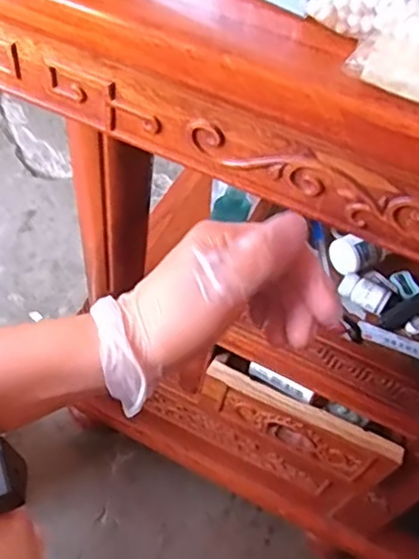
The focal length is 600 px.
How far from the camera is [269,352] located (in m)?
0.57

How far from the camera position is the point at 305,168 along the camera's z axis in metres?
0.32

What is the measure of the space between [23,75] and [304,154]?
0.590 ft

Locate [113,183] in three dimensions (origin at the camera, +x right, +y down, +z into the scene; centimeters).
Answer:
(-8.3, -8.2, 51.8)

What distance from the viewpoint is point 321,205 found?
0.34 meters

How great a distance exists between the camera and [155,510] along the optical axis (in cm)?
85.3

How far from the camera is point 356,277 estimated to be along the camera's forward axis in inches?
24.28

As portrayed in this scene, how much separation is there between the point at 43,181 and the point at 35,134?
192 mm

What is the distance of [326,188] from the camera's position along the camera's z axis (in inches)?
12.85

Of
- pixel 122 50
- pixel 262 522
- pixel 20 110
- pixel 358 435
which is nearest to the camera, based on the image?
pixel 122 50

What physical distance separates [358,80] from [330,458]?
446 mm

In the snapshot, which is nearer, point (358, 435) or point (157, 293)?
point (157, 293)

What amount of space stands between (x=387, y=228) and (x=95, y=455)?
0.69 metres

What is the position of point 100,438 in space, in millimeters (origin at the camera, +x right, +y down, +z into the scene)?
(-168, 244, 913)

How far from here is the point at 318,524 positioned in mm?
786

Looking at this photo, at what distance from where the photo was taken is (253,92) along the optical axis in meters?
0.28

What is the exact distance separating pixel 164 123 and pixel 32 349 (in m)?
0.15

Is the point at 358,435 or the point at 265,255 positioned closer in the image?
the point at 265,255

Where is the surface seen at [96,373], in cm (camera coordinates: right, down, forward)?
(-5.9, 4.9, 30.8)

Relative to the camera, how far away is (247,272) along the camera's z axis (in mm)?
310

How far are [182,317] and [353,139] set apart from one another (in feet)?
0.39

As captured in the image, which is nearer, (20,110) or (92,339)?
(92,339)

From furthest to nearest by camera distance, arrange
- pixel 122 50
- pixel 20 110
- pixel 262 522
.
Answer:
pixel 20 110, pixel 262 522, pixel 122 50
